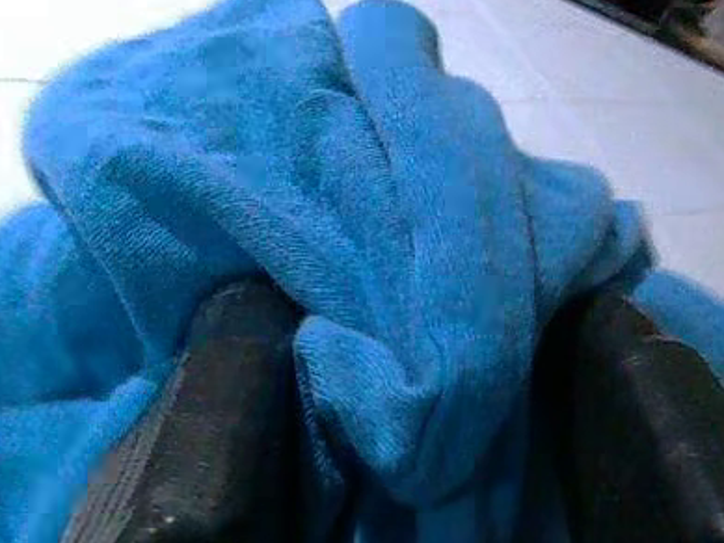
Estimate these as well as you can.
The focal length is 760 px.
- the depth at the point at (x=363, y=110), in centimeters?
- 10 centimeters.
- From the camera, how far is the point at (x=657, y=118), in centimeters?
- Roughly 51 centimeters.
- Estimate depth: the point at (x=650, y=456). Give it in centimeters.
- I'd say 7 centimeters.
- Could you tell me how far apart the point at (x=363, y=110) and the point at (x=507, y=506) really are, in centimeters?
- I get 5 centimeters.
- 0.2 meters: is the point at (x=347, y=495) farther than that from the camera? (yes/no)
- no
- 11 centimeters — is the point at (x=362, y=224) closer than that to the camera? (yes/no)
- yes
